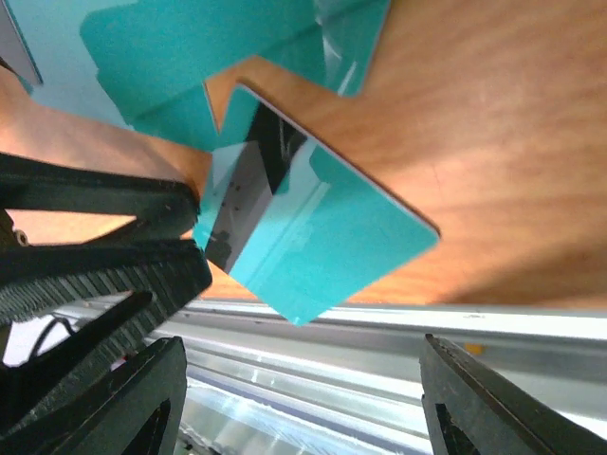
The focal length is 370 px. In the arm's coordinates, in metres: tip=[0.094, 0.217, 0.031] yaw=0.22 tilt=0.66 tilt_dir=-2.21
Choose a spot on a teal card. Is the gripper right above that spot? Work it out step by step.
Teal card: pixel (294, 222)
Spot straight below the gripper: (345, 288)
Gap right in the image ~ -0.017 m
Gap up in the image ~ 0.020 m
Image right, in the arm's axes = (cos(yaw), sin(yaw)) = (cos(0.22), sin(0.22)) = (0.976, 0.218)
Image up, in the arm's axes = (-sin(yaw), cos(yaw)) = (-0.218, 0.976)
Move = gap right * image right + gap up * image up = -0.017 * (0.976, 0.218) + 0.020 * (-0.218, 0.976) = (-0.021, 0.016) m
Goal = tip + move = (0.094, 0.217) + (-0.021, 0.016) = (0.073, 0.233) m
Distance to move = sqrt((-0.021)**2 + 0.016**2) = 0.026 m
Lined up (within 0.02 m)? 0.026 >= 0.02, so no
